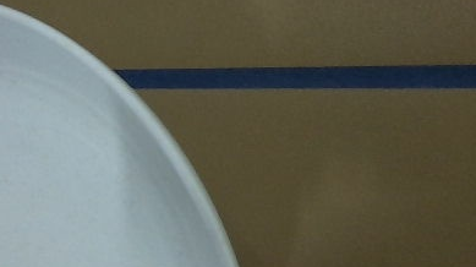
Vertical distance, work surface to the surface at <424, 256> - 0 centimetres
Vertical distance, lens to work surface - 26 centimetres
